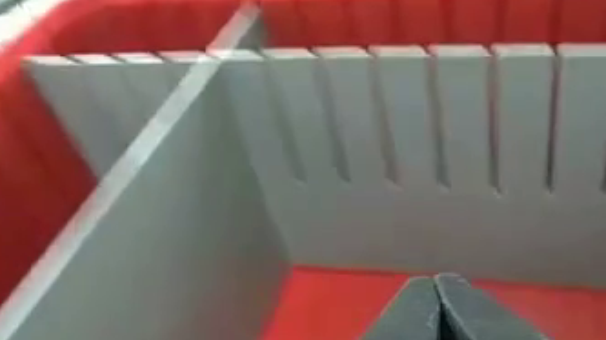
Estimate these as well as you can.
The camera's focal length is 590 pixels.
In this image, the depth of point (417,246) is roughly 0.36 meters.
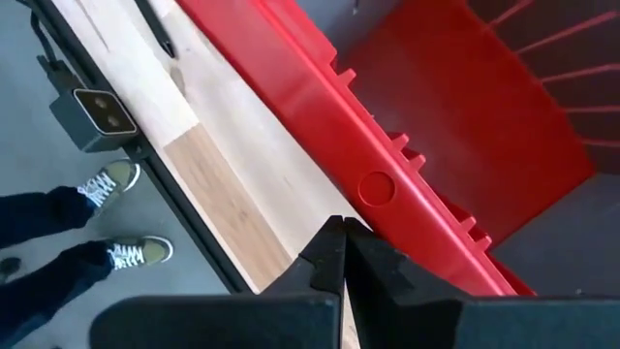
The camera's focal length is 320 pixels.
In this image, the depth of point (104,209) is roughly 1.16 meters.
